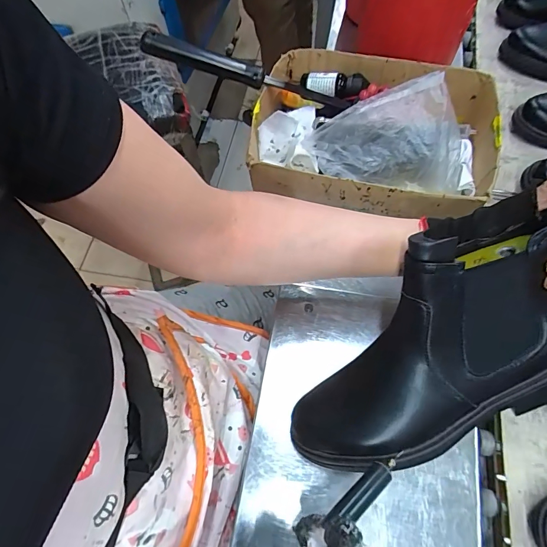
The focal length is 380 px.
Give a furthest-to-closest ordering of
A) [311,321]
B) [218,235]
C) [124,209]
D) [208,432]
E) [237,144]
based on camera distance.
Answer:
[237,144] > [311,321] > [208,432] > [218,235] > [124,209]

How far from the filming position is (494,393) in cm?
32.0

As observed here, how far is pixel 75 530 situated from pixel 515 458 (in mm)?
420

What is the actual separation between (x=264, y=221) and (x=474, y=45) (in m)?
0.636

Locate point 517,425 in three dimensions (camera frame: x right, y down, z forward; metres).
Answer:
(0.270, 0.168, 0.419)

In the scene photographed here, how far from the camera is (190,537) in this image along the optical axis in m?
0.310

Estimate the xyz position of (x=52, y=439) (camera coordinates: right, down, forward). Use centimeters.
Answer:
(-9.2, 6.9, 15.8)

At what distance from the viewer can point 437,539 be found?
0.356 metres

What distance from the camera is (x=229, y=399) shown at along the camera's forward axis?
1.355 ft

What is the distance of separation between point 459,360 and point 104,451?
276 mm

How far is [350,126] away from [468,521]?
41.5 centimetres

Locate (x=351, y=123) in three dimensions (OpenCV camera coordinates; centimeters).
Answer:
(8.7, -16.8, 42.3)

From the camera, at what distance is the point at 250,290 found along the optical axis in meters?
0.517

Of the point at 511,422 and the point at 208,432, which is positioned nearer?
the point at 208,432

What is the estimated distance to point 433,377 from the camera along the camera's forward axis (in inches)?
12.48

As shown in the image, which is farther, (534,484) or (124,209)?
(534,484)

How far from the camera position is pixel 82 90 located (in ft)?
0.601

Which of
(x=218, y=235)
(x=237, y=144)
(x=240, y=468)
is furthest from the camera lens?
(x=237, y=144)

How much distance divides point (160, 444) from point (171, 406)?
0.038m

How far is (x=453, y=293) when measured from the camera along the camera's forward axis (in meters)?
0.299

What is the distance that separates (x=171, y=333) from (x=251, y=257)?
0.115 metres

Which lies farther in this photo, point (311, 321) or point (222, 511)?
point (311, 321)

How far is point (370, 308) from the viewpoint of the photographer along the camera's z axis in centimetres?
45.1
